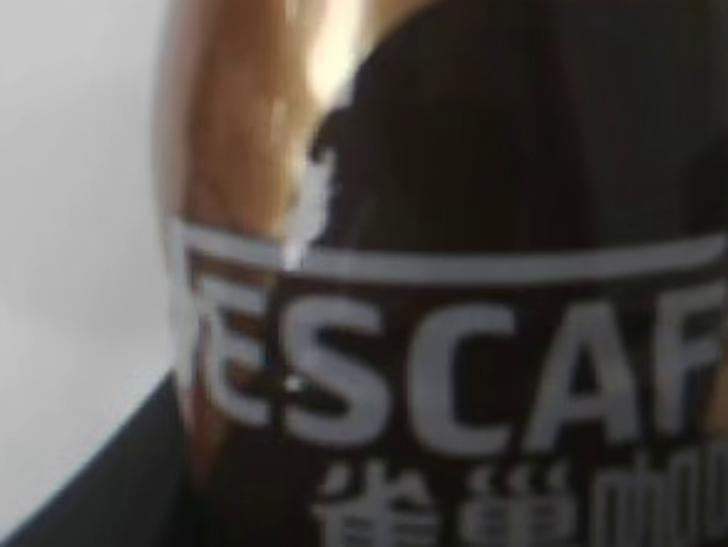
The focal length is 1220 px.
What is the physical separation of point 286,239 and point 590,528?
29mm

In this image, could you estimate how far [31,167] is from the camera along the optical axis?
152 millimetres

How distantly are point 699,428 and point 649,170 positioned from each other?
1.9 cm

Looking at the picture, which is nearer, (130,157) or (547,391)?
(547,391)

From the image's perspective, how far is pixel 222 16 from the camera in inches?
3.41

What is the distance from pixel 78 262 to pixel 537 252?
0.285ft

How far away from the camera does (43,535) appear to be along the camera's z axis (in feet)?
0.29

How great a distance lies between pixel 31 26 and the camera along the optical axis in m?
0.15

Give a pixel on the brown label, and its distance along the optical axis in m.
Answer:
(483, 18), 0.079 m

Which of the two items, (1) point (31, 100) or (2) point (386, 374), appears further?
(1) point (31, 100)

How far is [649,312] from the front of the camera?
0.08m

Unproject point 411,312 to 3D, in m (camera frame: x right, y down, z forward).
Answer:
(0.003, 0.003, 0.082)

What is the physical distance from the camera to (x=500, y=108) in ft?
0.26

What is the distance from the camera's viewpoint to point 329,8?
0.08 metres

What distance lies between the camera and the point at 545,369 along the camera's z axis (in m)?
0.08

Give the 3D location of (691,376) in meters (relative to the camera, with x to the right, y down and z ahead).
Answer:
(0.023, 0.007, 0.086)

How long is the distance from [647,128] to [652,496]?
2.6 cm

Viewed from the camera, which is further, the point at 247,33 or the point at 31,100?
the point at 31,100
